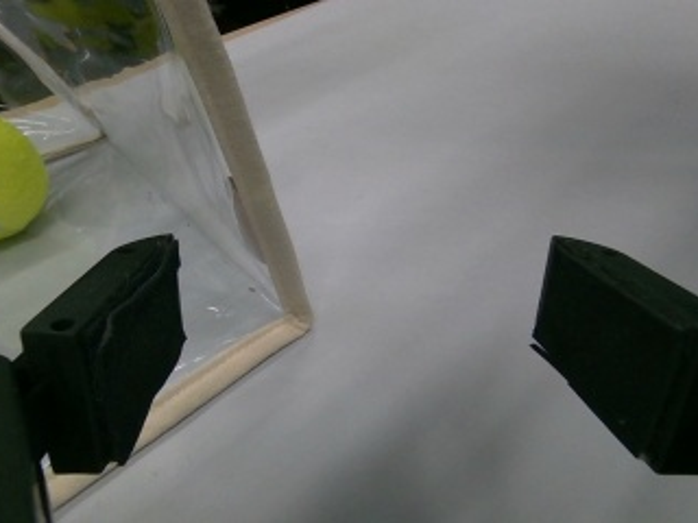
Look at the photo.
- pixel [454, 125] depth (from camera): 0.297 m
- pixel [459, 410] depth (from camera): 0.154 m
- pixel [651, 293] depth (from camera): 0.077 m
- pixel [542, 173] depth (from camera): 0.251 m
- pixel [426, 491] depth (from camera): 0.135 m
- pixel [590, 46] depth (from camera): 0.376 m
